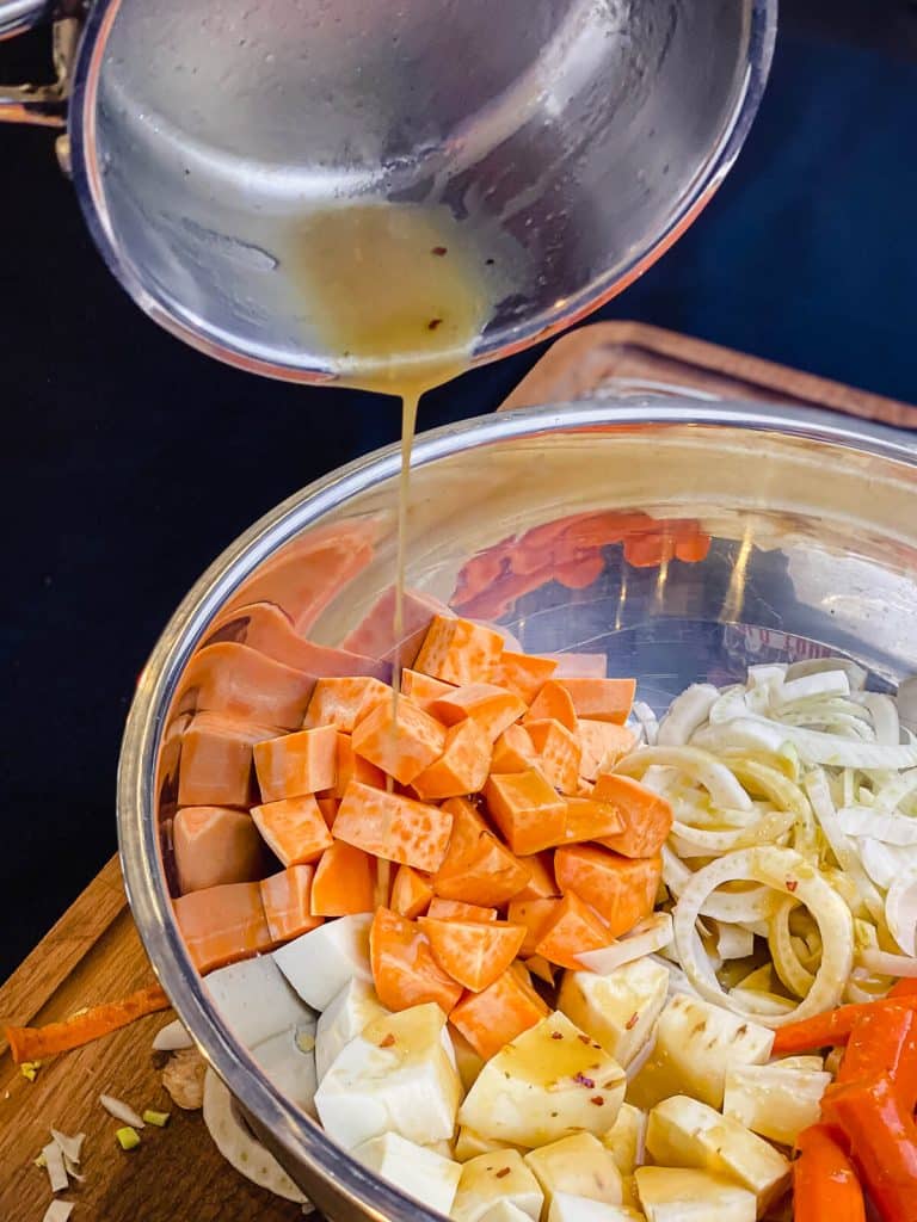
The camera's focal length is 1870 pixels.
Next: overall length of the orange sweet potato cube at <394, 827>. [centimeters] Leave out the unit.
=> 2.6
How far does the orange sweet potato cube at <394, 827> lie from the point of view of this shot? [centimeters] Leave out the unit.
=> 42.6
